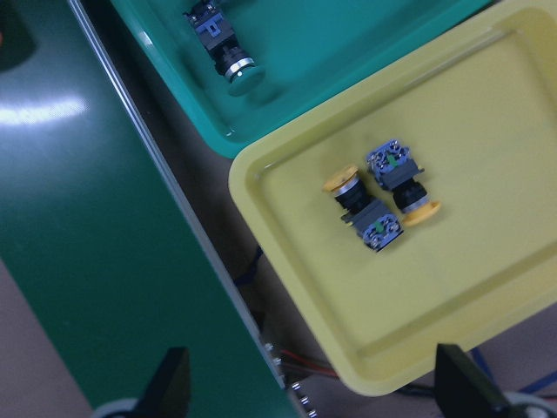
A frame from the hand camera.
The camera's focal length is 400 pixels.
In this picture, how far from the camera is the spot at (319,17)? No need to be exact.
0.37 m

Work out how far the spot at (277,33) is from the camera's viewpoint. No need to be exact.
0.37 m

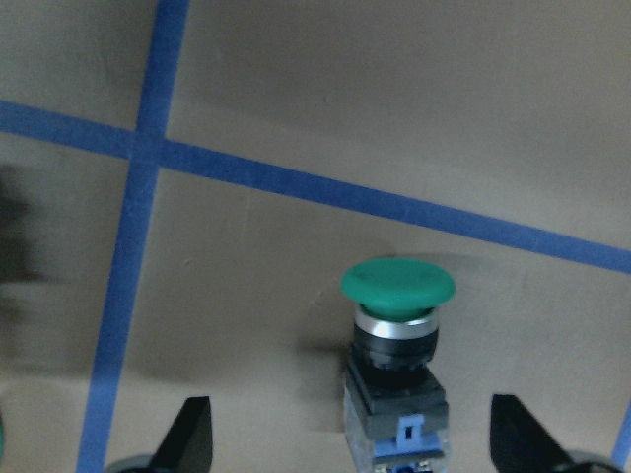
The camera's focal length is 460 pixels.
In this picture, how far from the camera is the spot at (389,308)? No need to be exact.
0.14 m

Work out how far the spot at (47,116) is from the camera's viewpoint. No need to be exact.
0.15 m

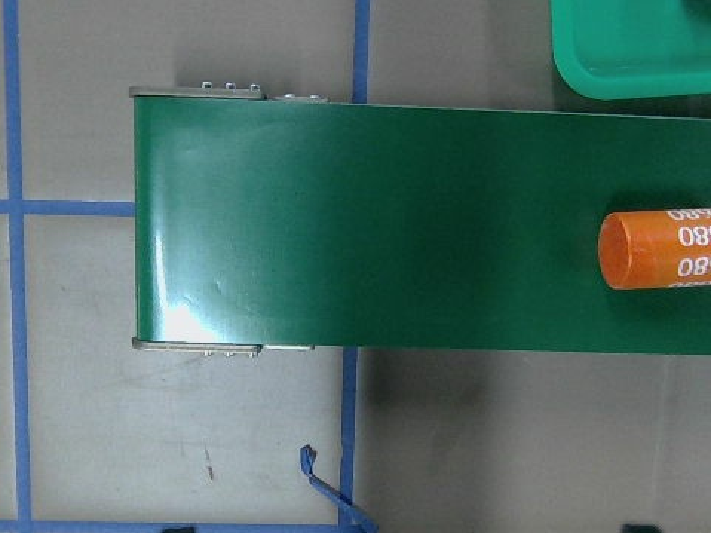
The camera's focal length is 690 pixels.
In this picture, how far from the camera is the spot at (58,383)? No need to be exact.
0.50 m

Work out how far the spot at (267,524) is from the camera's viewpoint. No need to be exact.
0.52 m

